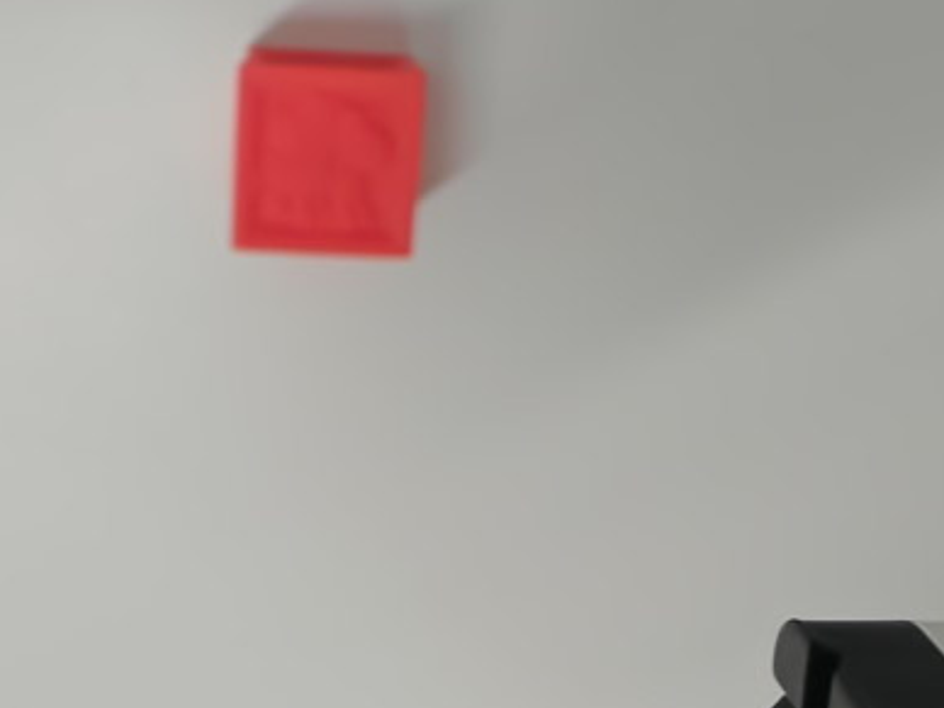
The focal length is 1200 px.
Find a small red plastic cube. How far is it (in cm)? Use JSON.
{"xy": [327, 120], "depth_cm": 35.3}
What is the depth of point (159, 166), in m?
0.404
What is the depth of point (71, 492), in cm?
43.7
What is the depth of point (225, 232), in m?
0.409
